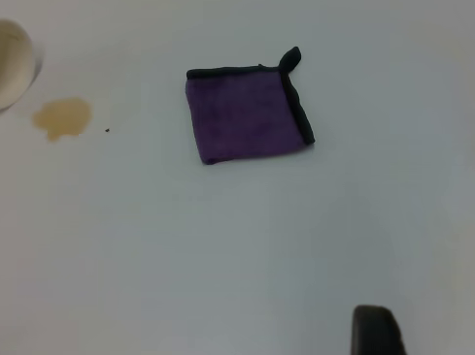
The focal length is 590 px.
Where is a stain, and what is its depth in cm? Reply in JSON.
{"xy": [67, 116], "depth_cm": 59.4}
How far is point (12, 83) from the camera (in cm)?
61.3
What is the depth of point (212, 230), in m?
0.528
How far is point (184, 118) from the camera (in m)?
0.594
